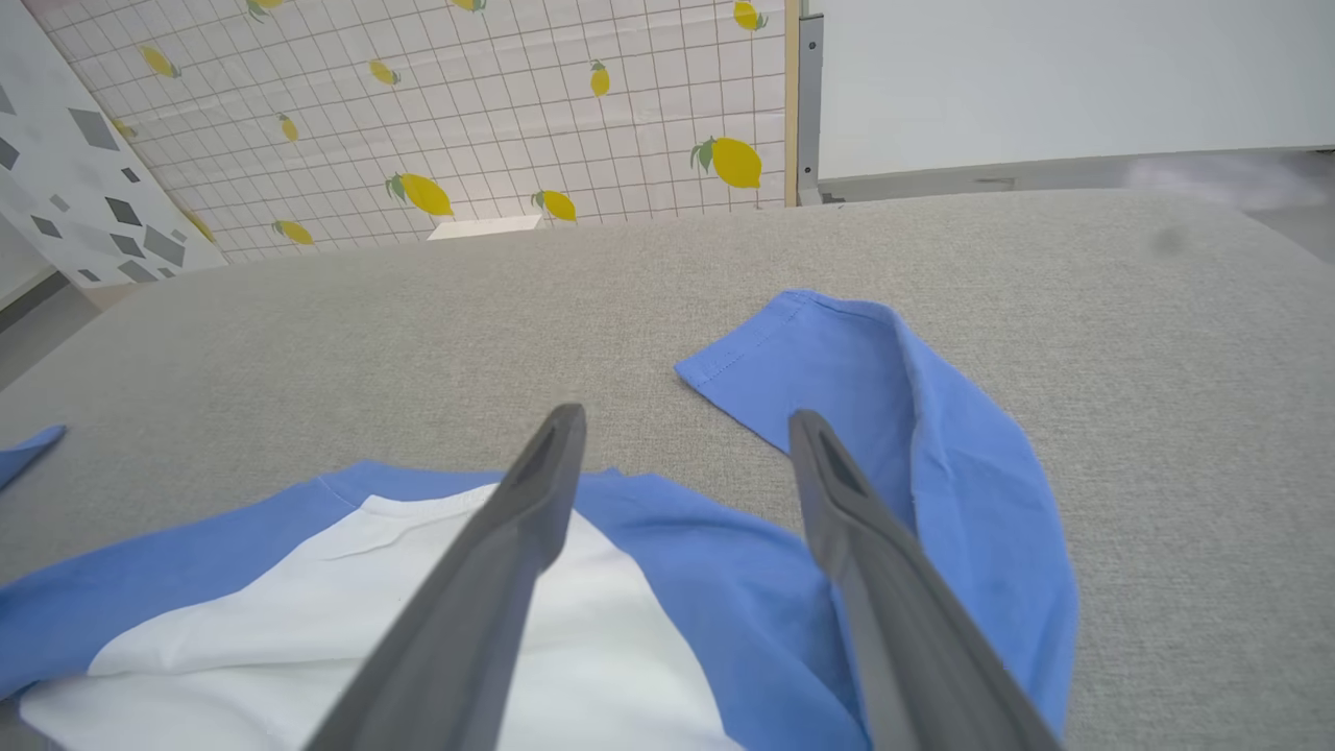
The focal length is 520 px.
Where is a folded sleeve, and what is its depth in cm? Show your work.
Location: (939, 417)
Endpoints: (758, 314), (1076, 618)
Apparent size = √((1076 - 758)² + (618 - 314)²) = 440 px
Physical size ≈ 19.8 cm
Distance from the camera = focal length × physical size / apparent size = 520 × 19.8 / 440 = 23.4 cm
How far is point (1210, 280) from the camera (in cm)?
29.4
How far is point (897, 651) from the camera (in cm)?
6.5
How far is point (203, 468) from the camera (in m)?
0.290
